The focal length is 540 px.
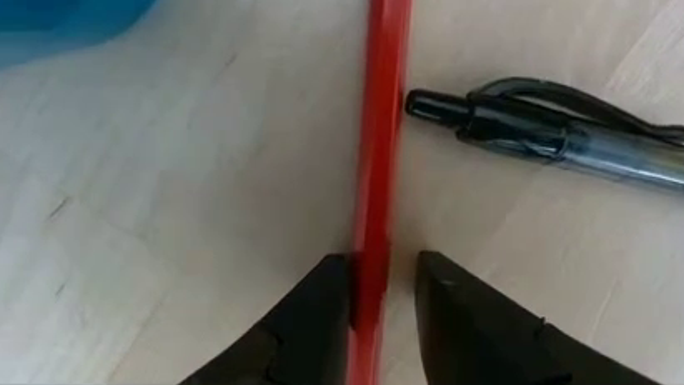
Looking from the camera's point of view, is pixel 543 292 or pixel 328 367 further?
pixel 543 292

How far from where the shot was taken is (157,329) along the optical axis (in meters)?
0.092

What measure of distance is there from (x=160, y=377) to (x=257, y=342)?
38 mm

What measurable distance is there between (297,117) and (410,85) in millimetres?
18

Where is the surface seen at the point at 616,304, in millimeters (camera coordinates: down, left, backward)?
(19, -48, -96)

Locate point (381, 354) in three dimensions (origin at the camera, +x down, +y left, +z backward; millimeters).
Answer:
(29, -7, -97)

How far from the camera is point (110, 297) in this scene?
0.295 feet

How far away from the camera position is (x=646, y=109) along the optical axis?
3.44 inches

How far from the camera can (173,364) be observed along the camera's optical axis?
0.093 metres

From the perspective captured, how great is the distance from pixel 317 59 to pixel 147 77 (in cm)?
2.6

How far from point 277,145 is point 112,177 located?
1.06 inches

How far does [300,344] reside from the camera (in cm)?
6.7

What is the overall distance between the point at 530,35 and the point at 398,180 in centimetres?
3.0

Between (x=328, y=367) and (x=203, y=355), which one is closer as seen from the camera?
(x=328, y=367)

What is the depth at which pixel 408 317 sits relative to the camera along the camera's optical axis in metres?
0.096

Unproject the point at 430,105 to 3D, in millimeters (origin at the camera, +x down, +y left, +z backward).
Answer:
(-13, -14, -84)

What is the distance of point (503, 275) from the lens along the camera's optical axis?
0.305 feet

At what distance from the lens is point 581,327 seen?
0.316ft

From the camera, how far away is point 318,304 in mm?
77

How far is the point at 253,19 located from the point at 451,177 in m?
0.040
